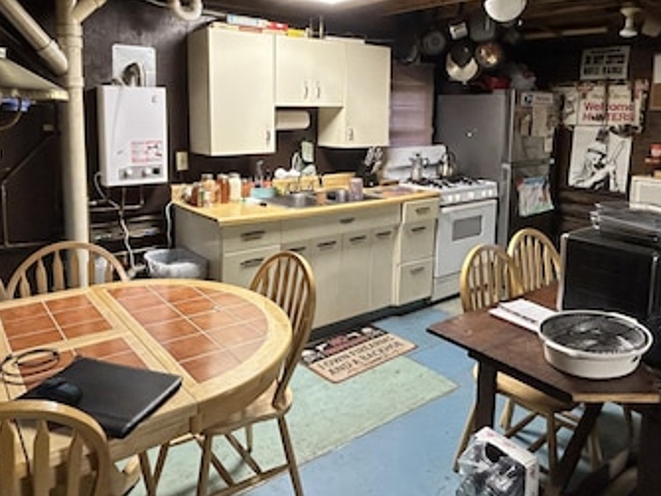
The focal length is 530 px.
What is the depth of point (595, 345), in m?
1.657
